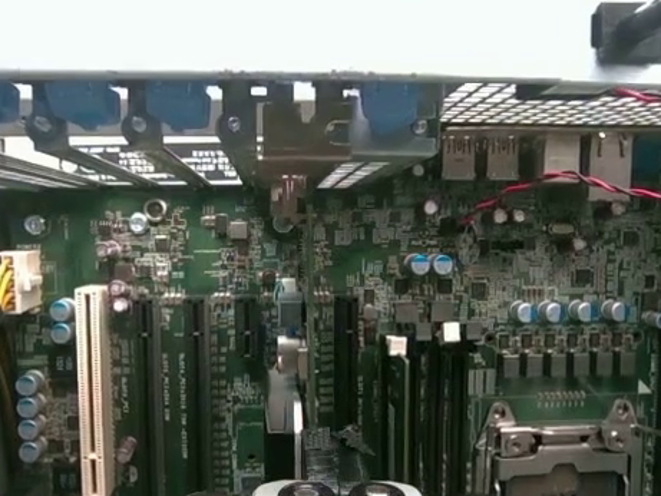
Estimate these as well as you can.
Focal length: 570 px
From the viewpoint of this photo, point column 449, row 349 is 0.233 metres away.
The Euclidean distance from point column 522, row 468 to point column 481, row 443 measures 0.020 metres.
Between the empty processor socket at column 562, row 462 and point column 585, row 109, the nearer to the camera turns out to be point column 585, row 109.
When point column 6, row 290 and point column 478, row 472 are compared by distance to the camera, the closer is point column 6, row 290.
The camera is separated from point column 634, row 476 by 0.250 metres.
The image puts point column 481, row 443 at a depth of 0.242 metres.
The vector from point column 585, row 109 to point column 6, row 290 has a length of 0.206 metres.
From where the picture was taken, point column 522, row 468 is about 0.240 metres away.
